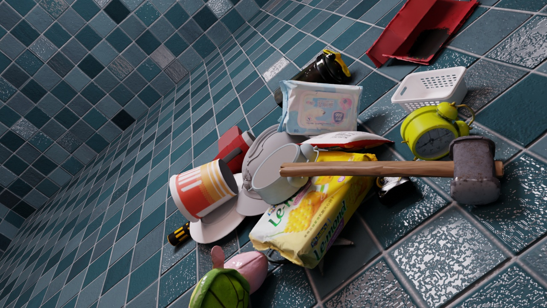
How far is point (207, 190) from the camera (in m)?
0.870
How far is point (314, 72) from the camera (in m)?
1.056
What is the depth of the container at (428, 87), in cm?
74.4
